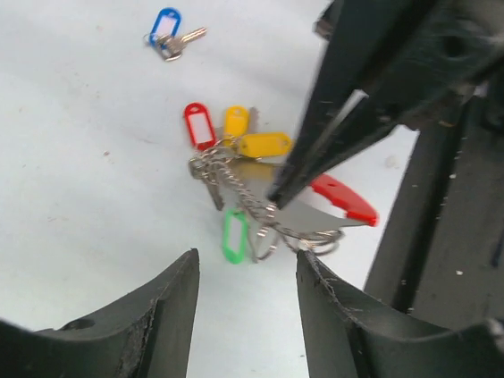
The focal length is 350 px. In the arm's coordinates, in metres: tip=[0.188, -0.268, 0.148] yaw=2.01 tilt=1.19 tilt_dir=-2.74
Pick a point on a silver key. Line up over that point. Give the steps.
Silver key: at (171, 46)
Going straight down, the gripper lands at: (234, 291)
Error right in the picture: about -0.064 m
Error up in the picture: about 0.231 m
Picture right, in the arm's axes = (cos(yaw), sin(yaw)) = (cos(2.01), sin(2.01)) = (-0.425, 0.905)
Picture up, in the arm's axes = (-sin(yaw), cos(yaw)) = (-0.905, -0.425)
Move = error right * picture right + error up * picture up = -0.064 * (-0.425, 0.905) + 0.231 * (-0.905, -0.425) = (-0.182, -0.156) m
Target = tip + move = (0.188, -0.268) + (-0.182, -0.156) = (0.006, -0.424) m
Distance to move = sqrt((-0.182)^2 + (-0.156)^2) = 0.240 m
Already lined up (within 0.02 m)? 0.240 >= 0.02, so no
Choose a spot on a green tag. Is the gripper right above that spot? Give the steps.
Green tag: at (236, 225)
Going straight down, the gripper lands at: (234, 291)
Error right in the picture: about 0.000 m
Error up in the picture: about 0.047 m
Picture right, in the arm's axes = (cos(yaw), sin(yaw)) = (cos(2.01), sin(2.01)) = (-0.425, 0.905)
Picture up, in the arm's axes = (-sin(yaw), cos(yaw)) = (-0.905, -0.425)
Move = error right * picture right + error up * picture up = 0.000 * (-0.425, 0.905) + 0.047 * (-0.905, -0.425) = (-0.043, -0.020) m
Target = tip + move = (0.188, -0.268) + (-0.043, -0.020) = (0.145, -0.288) m
Distance to move = sqrt((-0.043)^2 + (-0.020)^2) = 0.047 m
Lined up (within 0.02 m)? 0.047 >= 0.02, so no
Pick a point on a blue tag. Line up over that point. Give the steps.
Blue tag: at (169, 18)
Going straight down, the gripper lands at: (234, 291)
Error right in the picture: about -0.067 m
Error up in the picture: about 0.266 m
Picture right, in the arm's axes = (cos(yaw), sin(yaw)) = (cos(2.01), sin(2.01)) = (-0.425, 0.905)
Picture up, in the arm's axes = (-sin(yaw), cos(yaw)) = (-0.905, -0.425)
Move = error right * picture right + error up * picture up = -0.067 * (-0.425, 0.905) + 0.266 * (-0.905, -0.425) = (-0.212, -0.174) m
Target = tip + move = (0.188, -0.268) + (-0.212, -0.174) = (-0.024, -0.442) m
Distance to move = sqrt((-0.212)^2 + (-0.174)^2) = 0.274 m
Already lined up (within 0.02 m)? 0.274 >= 0.02, so no
